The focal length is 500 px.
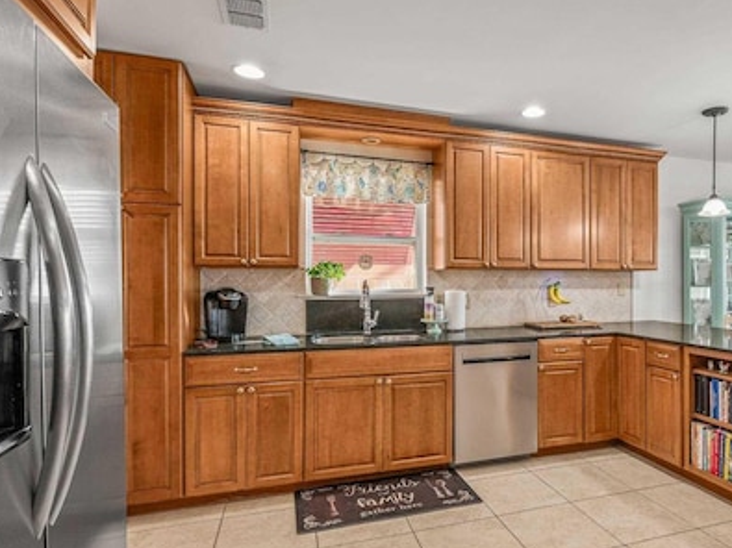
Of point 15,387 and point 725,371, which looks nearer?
point 15,387

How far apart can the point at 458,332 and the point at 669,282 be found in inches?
94.1

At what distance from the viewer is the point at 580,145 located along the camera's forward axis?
3.92 m

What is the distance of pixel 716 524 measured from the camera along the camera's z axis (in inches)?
97.0

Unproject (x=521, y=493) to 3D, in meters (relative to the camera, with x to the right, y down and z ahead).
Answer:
(1.00, 1.38, 3.02)

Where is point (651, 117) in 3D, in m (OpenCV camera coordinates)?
(2.20, -1.21, 3.50)

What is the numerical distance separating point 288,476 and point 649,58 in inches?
129

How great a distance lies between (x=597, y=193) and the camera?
399 centimetres

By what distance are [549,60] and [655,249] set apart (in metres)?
2.34

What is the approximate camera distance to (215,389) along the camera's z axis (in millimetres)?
3117

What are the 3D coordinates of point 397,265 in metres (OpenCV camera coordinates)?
(0.29, -0.07, 4.11)

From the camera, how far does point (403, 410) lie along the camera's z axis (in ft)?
11.0

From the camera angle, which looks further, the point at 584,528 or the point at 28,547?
the point at 584,528

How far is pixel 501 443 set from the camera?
3.45 metres

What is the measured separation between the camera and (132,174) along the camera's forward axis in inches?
120

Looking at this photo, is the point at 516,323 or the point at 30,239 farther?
the point at 516,323

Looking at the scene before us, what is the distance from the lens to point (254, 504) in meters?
3.15

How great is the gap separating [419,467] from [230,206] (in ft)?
7.05

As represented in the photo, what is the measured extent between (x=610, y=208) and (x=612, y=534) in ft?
8.64

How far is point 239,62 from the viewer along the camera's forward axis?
3.04 meters

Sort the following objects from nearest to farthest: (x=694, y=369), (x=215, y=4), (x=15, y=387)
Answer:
1. (x=15, y=387)
2. (x=215, y=4)
3. (x=694, y=369)

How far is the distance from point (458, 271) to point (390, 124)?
51.3 inches

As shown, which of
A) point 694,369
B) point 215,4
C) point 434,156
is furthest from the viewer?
point 434,156
